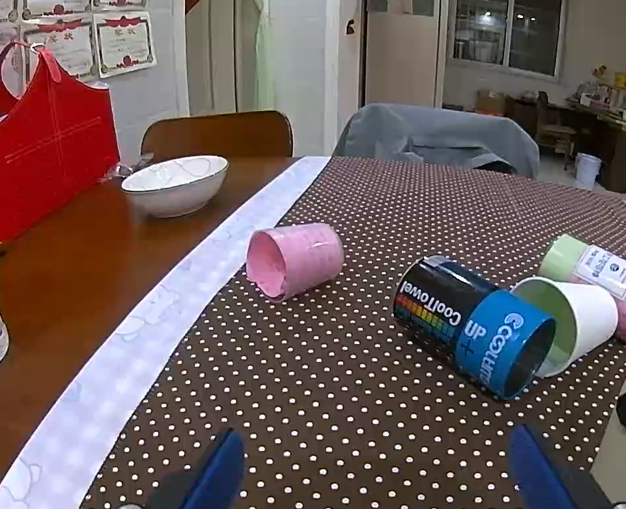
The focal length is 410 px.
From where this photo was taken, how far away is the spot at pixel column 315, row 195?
61.9 centimetres
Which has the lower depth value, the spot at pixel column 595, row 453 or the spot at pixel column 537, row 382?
The spot at pixel column 595, row 453
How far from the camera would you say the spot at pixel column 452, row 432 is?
22.8 centimetres
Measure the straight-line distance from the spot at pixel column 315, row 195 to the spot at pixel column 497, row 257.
29.2 centimetres
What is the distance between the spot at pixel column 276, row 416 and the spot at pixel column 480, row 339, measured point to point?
14.2 centimetres
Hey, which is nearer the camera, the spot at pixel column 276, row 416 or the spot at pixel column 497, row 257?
The spot at pixel column 276, row 416
